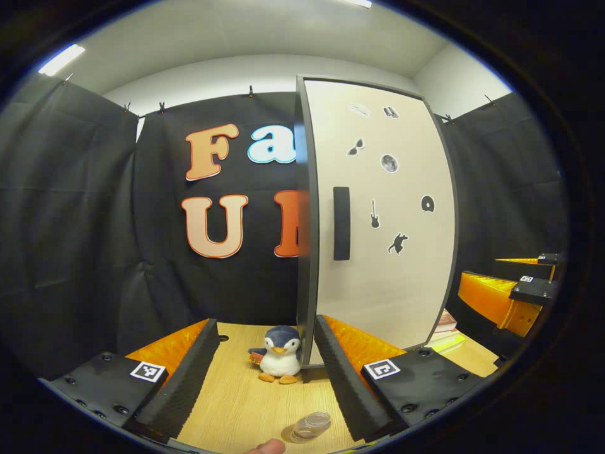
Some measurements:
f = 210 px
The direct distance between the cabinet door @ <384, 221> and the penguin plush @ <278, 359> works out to 0.51 m.
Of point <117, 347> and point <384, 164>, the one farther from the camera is point <117, 347>.
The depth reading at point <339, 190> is 0.35 m.
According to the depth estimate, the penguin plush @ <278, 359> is 0.47 m from the camera.
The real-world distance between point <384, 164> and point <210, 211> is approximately 0.75 m.
